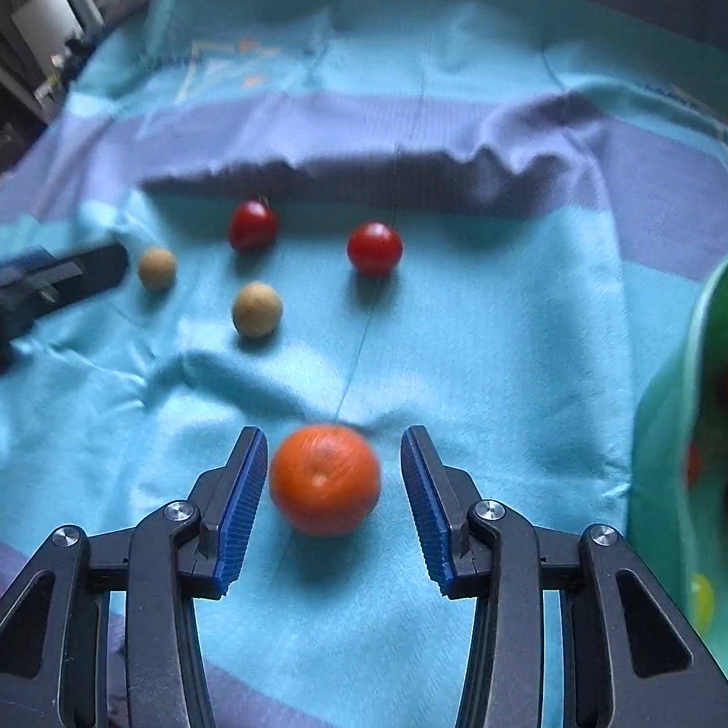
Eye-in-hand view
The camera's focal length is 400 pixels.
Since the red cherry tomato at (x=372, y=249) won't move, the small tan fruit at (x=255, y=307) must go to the right in the image to meet it.
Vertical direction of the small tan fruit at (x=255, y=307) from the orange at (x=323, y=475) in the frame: up
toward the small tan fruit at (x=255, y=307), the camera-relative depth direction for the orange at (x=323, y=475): farther
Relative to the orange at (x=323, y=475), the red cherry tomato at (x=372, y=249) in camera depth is farther.
